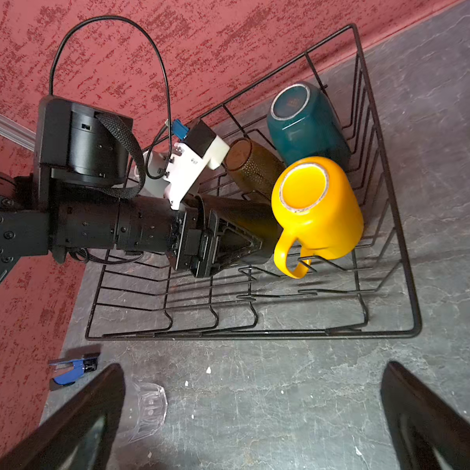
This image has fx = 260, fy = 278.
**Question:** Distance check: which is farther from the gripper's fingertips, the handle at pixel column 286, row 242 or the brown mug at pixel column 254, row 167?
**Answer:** the brown mug

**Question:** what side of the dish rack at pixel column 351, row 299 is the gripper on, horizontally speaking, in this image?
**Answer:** left

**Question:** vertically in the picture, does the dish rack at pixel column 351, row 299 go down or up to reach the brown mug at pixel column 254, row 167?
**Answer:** up

